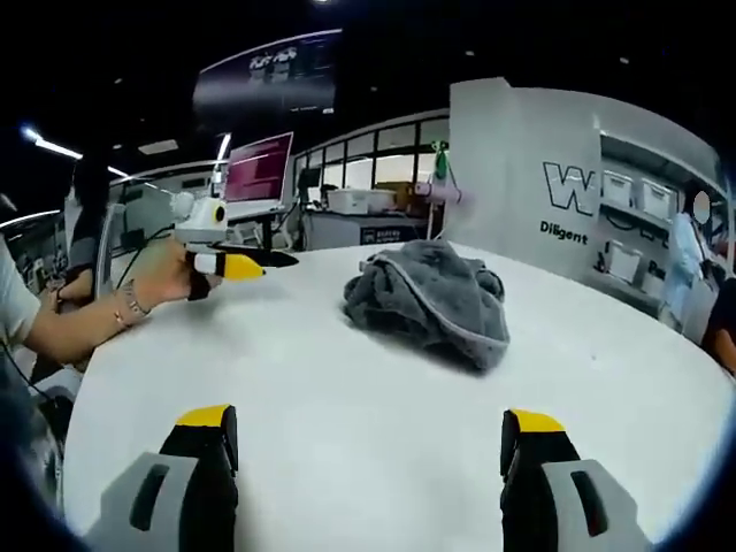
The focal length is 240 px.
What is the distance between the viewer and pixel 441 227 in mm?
2662

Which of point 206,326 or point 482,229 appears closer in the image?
point 206,326

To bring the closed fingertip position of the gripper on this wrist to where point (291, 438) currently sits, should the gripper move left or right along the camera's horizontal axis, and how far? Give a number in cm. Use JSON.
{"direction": "left", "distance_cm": 6.8}

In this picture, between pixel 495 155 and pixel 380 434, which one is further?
pixel 495 155

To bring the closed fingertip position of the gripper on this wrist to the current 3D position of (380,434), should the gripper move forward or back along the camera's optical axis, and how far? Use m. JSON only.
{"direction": "forward", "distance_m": 0.031}

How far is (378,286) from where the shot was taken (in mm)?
273

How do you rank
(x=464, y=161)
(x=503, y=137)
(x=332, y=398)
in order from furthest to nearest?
(x=464, y=161)
(x=503, y=137)
(x=332, y=398)

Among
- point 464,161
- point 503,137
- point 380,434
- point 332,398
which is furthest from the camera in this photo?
point 464,161

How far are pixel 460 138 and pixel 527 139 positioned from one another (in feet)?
2.543

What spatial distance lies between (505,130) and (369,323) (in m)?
2.748

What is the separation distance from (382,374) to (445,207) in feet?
8.826

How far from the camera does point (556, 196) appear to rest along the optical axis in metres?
1.736

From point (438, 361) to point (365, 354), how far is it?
0.262ft

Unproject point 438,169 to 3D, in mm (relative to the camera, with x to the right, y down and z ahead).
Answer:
(678, -1243, 2112)

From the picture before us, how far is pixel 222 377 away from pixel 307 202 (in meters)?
4.074

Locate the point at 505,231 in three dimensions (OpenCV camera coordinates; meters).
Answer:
(1.419, -0.665, 2.210)

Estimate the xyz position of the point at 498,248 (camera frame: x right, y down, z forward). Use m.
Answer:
(1.362, -0.489, 2.296)

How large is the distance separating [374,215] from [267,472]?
230.5 cm

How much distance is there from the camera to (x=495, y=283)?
0.372 meters

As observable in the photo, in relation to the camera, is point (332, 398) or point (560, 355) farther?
point (560, 355)

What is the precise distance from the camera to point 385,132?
3711 millimetres

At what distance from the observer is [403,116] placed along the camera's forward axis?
334.3 cm

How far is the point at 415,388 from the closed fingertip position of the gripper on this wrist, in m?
0.092

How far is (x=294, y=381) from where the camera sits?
0.676 ft

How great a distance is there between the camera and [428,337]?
246 mm

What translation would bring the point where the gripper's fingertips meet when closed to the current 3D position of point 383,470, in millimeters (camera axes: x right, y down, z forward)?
(-3, 60, 1)

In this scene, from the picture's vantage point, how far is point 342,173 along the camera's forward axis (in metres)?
4.697
